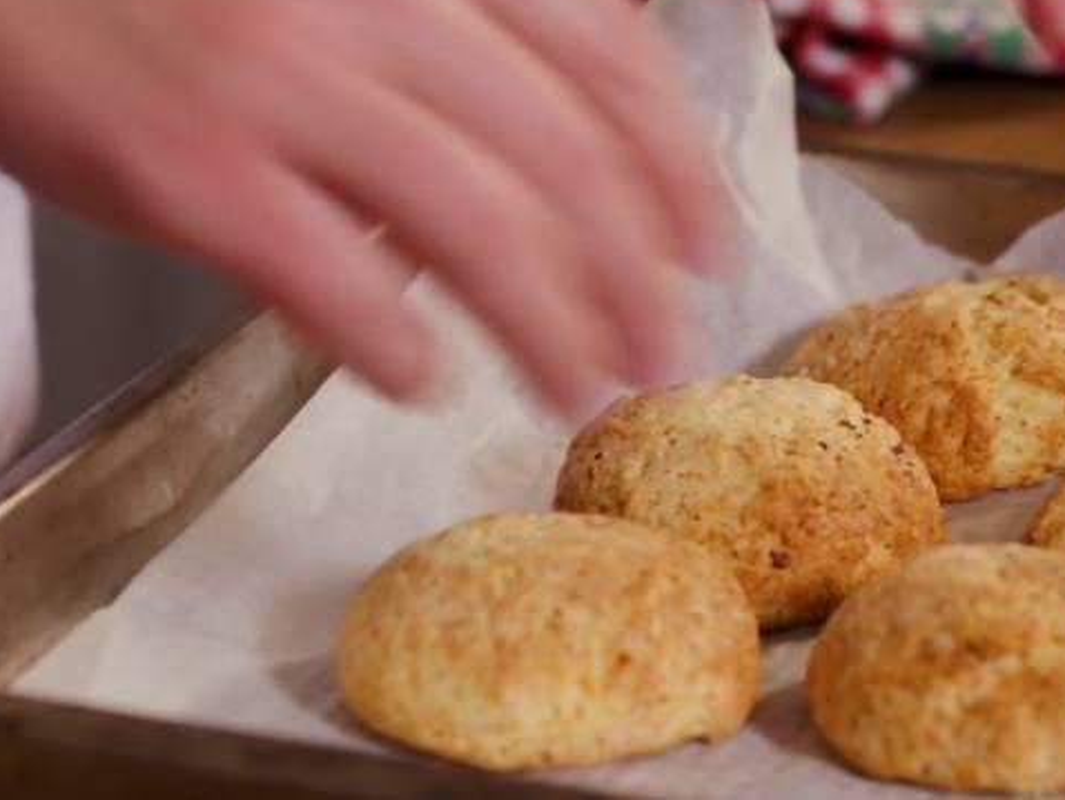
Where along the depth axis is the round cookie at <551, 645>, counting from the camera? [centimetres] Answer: Somewhere near 67 centimeters.
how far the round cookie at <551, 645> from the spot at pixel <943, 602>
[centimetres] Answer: ~7 centimeters
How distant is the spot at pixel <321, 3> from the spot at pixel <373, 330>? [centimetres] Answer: Somewhere around 5 centimeters.
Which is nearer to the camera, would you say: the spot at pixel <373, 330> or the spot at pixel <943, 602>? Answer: That would be the spot at pixel <373, 330>.
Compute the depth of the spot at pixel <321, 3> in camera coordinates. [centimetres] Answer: Depth: 51 centimeters.
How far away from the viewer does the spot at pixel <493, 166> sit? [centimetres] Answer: I'd estimate 52 centimeters.
